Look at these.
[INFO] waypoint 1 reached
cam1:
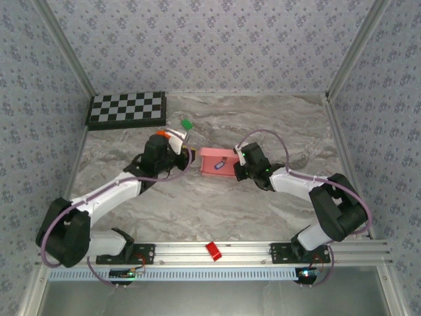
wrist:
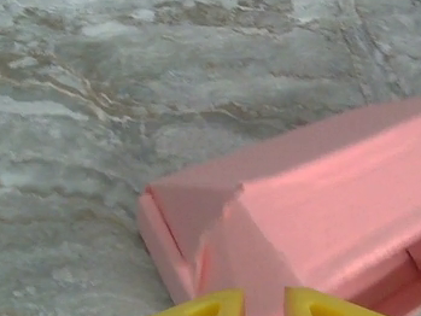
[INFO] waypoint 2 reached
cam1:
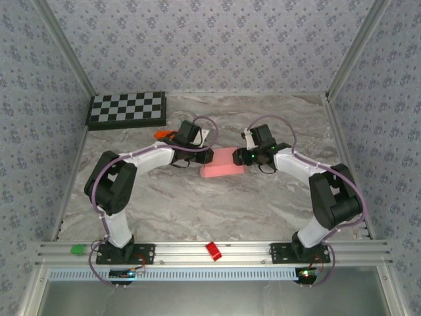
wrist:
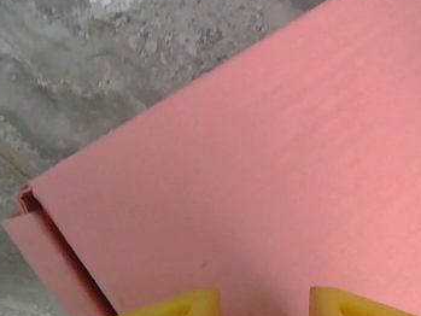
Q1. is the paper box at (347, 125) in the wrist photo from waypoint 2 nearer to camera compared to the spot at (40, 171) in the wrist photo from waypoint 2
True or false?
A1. true

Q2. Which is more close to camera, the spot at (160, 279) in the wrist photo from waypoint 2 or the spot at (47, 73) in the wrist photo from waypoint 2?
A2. the spot at (160, 279) in the wrist photo from waypoint 2

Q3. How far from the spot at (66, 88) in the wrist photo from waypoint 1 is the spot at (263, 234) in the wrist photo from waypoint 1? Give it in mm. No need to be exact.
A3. approximately 214mm

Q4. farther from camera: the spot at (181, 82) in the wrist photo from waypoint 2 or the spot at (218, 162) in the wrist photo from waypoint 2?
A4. the spot at (181, 82) in the wrist photo from waypoint 2

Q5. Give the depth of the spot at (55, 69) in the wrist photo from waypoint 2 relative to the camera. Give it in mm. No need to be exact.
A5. approximately 143mm

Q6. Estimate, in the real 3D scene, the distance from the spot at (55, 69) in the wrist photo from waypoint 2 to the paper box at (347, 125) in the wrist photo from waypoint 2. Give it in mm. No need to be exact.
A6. approximately 87mm

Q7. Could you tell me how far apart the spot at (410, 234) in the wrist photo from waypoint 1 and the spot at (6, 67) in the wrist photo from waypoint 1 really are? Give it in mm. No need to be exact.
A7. approximately 266mm

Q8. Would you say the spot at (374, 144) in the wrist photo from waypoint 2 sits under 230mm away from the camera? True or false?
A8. true

